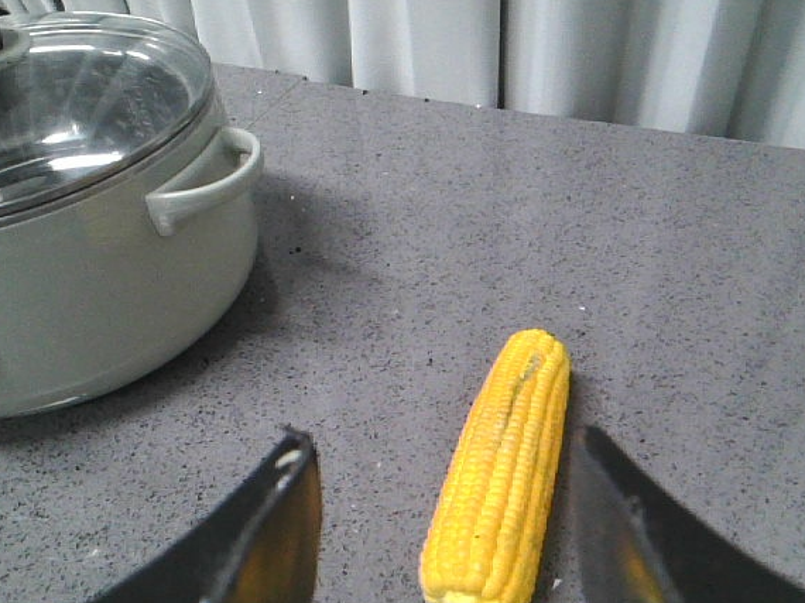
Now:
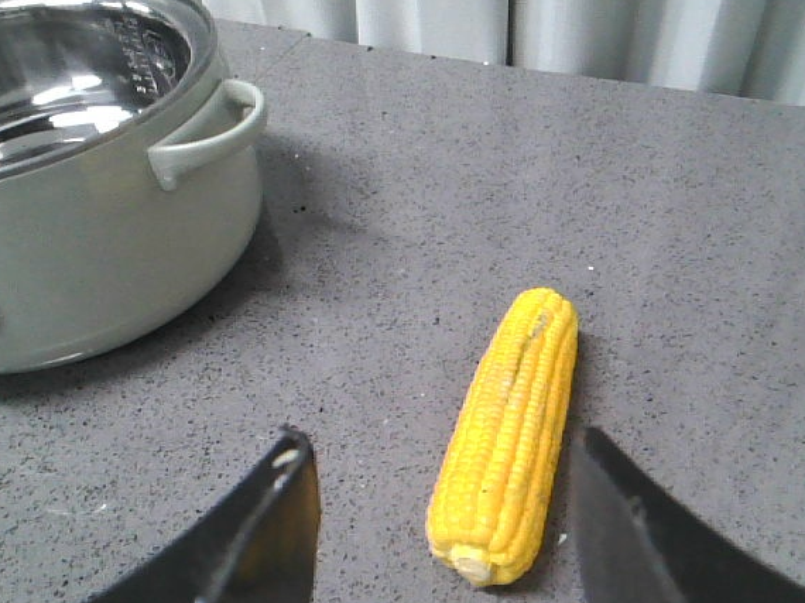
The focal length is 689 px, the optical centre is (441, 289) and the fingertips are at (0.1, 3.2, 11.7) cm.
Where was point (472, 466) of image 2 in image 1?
[465, 511]
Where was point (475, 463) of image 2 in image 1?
[467, 508]
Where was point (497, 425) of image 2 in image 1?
[490, 469]
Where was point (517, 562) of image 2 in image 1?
out of view
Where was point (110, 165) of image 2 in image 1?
[109, 212]
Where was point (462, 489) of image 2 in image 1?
[455, 534]
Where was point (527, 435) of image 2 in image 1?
[520, 479]
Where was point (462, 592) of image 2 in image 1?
out of view
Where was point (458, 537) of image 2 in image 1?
[450, 584]
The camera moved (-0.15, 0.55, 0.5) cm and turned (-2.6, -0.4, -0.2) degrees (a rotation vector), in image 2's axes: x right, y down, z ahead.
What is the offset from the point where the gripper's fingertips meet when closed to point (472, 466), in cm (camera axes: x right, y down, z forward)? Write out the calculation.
Match in image 1: (465, 511)
Lens distortion: small, but the shift is too small to rely on once the turn is undone
Depth by eye ≈ 28.7 cm
Right of the camera = (x - centre x) · depth / focal length = (472 - 441) · 28.7 / 689 = 1.3 cm
Down from the camera = (y - centre y) · depth / focal length = (466 - 289) · 28.7 / 689 = 7.4 cm
Offset = (right, down, depth) - fingertips = (1.3, 7.4, 28.7) - (0.1, 3.2, 11.7) = (1.2, 4.2, 17.0) cm
Is that point where the fingertips would close? no
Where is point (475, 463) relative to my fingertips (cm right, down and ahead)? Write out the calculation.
Match in image 1: (467, 508)
Lens distortion: small, but the shift is too small to rely on once the turn is undone
Depth by eye ≈ 28.7 cm
Right of the camera = (x - centre x) · depth / focal length = (475 - 441) · 28.7 / 689 = 1.4 cm
Down from the camera = (y - centre y) · depth / focal length = (463 - 289) · 28.7 / 689 = 7.2 cm
Offset = (right, down, depth) - fingertips = (1.4, 7.2, 28.7) - (0.1, 3.2, 11.7) = (1.3, 4.0, 17.0) cm
Is that point where the fingertips would close? no
